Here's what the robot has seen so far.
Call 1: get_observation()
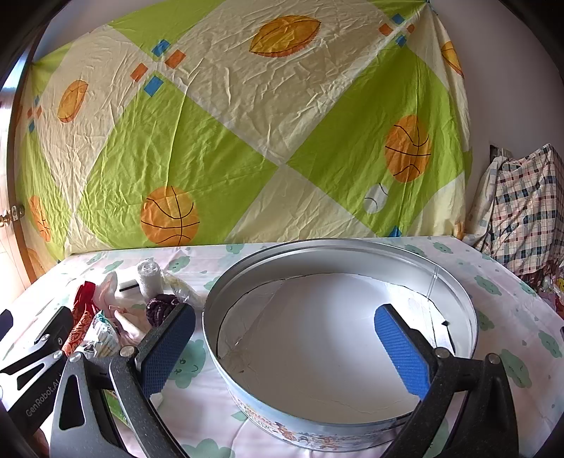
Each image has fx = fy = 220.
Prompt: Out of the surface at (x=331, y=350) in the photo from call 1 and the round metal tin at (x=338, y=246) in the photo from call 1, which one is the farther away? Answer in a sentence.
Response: The round metal tin at (x=338, y=246) in the photo from call 1 sits farther back.

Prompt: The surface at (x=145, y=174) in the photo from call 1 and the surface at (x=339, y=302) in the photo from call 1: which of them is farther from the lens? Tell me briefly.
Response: the surface at (x=145, y=174) in the photo from call 1

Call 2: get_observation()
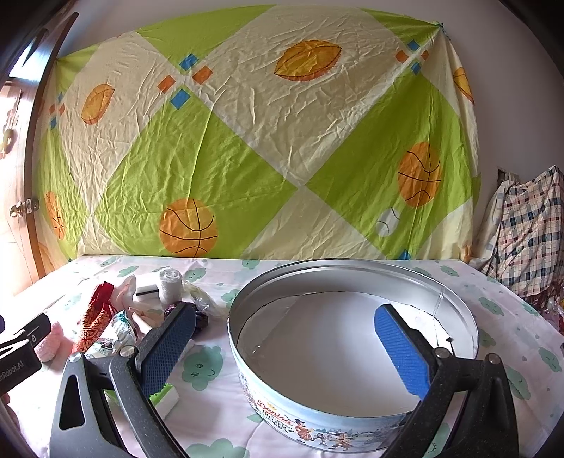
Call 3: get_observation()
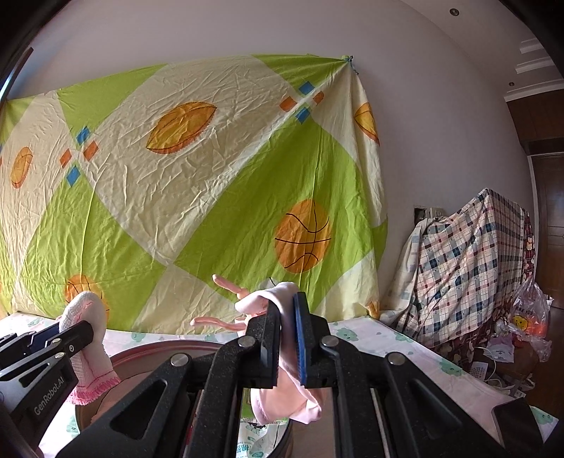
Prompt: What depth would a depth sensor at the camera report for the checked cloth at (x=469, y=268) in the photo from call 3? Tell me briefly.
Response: Depth: 0.447 m.

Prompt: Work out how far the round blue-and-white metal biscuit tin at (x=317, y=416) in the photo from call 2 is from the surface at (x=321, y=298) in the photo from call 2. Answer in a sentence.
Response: The distance is about 0.240 m.

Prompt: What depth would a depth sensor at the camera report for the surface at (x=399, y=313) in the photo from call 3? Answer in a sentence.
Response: I'd estimate 0.520 m.

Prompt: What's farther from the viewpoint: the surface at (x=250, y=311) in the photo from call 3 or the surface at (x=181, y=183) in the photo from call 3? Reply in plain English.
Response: The surface at (x=181, y=183) in the photo from call 3, I'd say.

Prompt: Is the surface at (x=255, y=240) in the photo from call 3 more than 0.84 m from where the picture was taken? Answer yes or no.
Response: no

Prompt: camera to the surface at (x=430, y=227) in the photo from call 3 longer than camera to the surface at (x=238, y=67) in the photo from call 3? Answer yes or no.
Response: yes

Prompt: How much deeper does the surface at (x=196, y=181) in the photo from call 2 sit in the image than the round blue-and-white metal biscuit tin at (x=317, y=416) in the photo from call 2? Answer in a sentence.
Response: The surface at (x=196, y=181) in the photo from call 2 is 0.319 m farther back.

